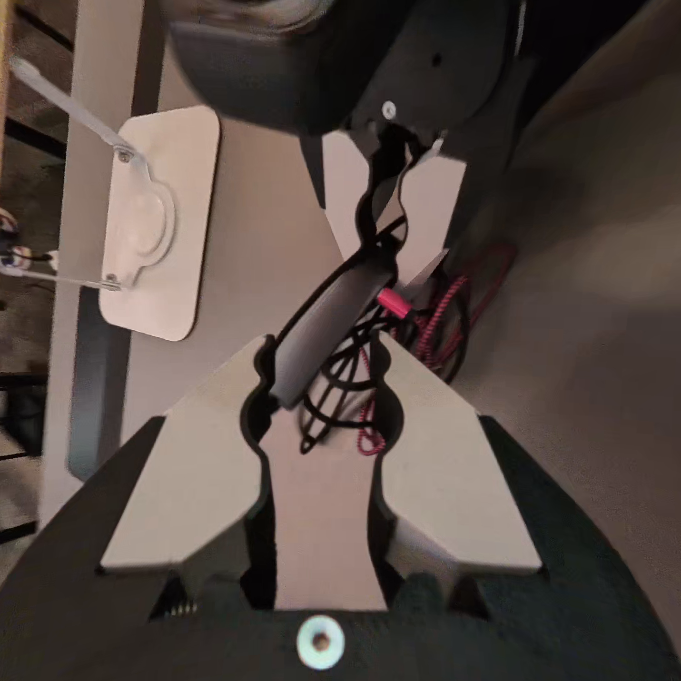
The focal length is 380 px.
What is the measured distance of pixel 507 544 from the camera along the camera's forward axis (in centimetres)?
6.3

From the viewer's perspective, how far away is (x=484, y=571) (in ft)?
0.194

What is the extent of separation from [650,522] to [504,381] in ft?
0.336

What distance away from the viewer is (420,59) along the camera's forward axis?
14.0cm

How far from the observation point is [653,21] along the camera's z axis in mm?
224

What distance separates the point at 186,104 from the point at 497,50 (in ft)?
1.207

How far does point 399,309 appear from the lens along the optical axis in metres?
0.204

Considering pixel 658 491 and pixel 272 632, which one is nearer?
pixel 272 632

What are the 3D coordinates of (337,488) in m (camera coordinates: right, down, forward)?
(-0.003, 0.120, 0.293)

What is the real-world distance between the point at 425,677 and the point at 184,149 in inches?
17.66

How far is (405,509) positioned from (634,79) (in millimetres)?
270

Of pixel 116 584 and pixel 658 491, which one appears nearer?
pixel 116 584

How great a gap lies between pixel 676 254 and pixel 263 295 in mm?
272

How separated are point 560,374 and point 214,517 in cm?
22.2

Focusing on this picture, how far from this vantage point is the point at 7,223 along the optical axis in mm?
2009

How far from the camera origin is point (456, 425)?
0.090m

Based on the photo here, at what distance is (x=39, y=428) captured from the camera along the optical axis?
5.673 ft

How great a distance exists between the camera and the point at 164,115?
0.410 metres

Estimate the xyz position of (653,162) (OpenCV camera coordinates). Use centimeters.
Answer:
(16.2, -9.0, 21.8)

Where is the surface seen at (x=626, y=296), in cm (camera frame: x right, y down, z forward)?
(15.3, -2.1, 21.7)
